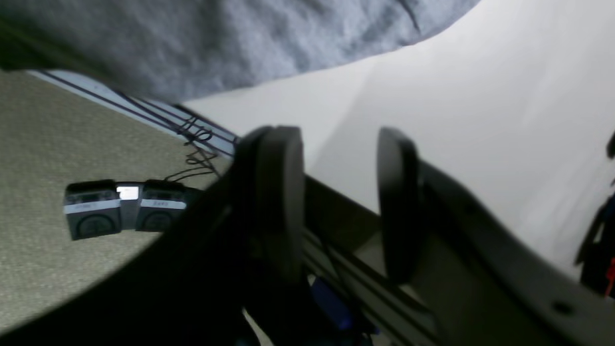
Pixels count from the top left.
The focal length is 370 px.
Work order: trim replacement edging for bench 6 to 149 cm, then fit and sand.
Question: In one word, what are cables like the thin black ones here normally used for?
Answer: Connecting

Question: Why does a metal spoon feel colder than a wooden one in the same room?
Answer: Metal conducts heat away from your hand faster than wood does.

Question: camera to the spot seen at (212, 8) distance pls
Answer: 17cm.

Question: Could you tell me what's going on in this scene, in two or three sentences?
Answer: A blurry, dark gripper reaches over a smooth white surface with a piece of grey fabric lying on it. Beyond the edge there is a greyish-brown floor with a small black object that has two rounded parts, and some thin dark cables hang nearby.

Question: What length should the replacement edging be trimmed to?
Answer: 149 cm

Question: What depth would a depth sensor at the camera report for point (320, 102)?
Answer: 22cm.

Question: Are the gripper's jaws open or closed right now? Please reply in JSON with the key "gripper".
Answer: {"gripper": "open"}

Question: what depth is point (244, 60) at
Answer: 18cm.

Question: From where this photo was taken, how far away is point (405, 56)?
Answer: 24cm.

